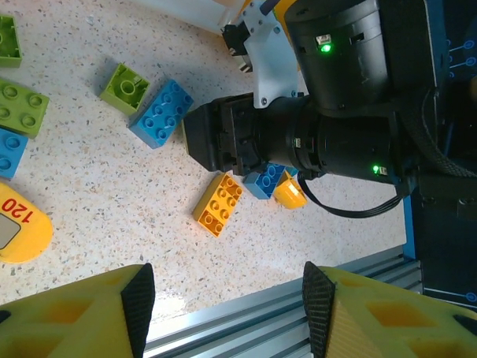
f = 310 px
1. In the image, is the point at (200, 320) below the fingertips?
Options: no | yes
yes
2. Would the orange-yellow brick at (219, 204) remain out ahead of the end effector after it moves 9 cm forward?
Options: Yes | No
Yes
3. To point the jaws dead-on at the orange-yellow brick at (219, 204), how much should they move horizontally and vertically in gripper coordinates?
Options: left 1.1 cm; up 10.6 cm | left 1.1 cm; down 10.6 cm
left 1.1 cm; down 10.6 cm
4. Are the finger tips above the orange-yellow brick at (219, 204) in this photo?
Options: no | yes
no
